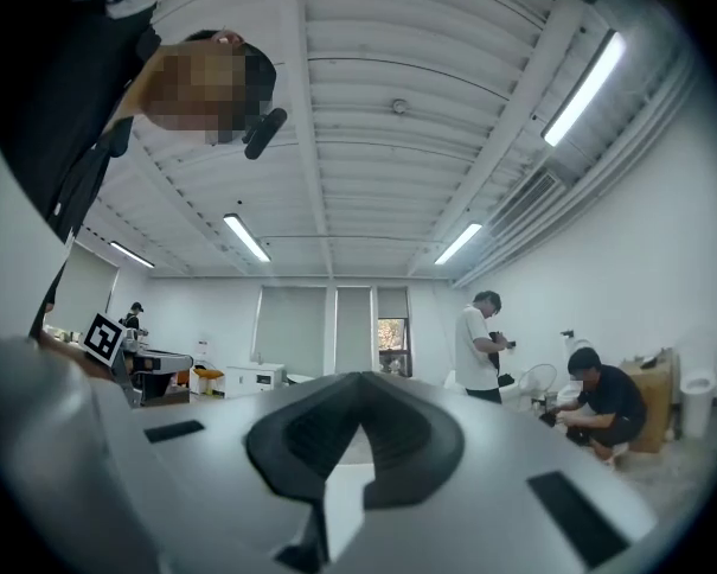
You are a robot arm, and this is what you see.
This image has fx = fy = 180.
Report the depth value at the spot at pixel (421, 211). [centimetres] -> approximately 231.5 centimetres
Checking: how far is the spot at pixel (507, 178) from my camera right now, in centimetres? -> approximately 157.0 centimetres
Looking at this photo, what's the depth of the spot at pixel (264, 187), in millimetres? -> approximately 1847 millimetres
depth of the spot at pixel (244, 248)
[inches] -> approximately 120.8 inches
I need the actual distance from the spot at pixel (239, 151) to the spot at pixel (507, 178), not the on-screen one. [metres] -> approximately 2.974 metres
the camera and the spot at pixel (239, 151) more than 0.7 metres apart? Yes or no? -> yes
